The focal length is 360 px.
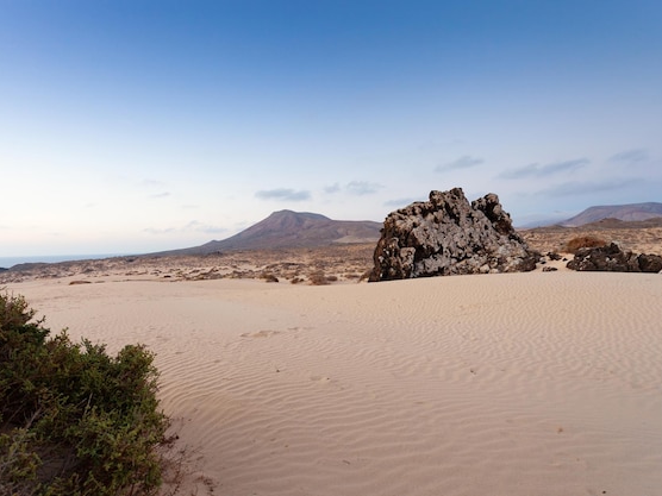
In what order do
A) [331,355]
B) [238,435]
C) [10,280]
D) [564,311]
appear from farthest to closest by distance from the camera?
1. [10,280]
2. [564,311]
3. [331,355]
4. [238,435]

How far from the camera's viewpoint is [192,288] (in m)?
23.0

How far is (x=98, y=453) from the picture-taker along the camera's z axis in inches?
95.8

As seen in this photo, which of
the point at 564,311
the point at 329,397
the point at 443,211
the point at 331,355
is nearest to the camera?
the point at 329,397

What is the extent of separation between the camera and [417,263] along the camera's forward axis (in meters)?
18.7

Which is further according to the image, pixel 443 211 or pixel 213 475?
pixel 443 211

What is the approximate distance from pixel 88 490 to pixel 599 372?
732 cm

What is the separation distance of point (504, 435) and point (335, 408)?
1955mm

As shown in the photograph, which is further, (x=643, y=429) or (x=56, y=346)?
(x=643, y=429)

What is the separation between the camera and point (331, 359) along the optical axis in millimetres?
6943

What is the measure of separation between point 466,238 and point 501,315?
900 cm

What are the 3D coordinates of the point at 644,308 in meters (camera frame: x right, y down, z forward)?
(8.74, 1.70, 10.14)

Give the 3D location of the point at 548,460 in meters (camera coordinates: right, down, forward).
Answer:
(2.06, 2.03, 3.45)

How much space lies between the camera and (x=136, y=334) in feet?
31.9

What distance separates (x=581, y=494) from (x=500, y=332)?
6.51 m

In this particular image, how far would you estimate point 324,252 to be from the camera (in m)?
58.8

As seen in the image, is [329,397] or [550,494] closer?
[550,494]

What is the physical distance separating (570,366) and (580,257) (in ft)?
43.8

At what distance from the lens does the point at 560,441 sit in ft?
12.3

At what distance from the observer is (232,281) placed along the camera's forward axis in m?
26.8

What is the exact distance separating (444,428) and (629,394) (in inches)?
132

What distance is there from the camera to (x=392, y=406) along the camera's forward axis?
4.69 meters

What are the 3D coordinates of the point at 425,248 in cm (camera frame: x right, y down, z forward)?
(482, 2, 1845)
